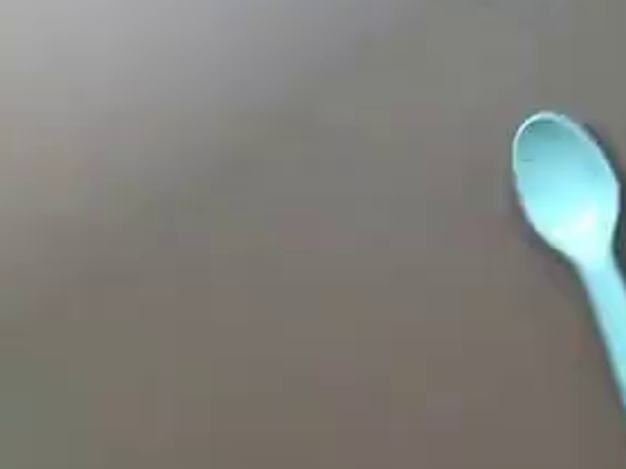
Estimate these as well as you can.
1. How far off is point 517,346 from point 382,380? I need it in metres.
0.058
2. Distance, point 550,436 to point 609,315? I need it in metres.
0.056
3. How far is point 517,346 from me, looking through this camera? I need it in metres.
0.335
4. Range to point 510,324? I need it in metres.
0.334
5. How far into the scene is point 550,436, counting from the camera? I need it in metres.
0.339
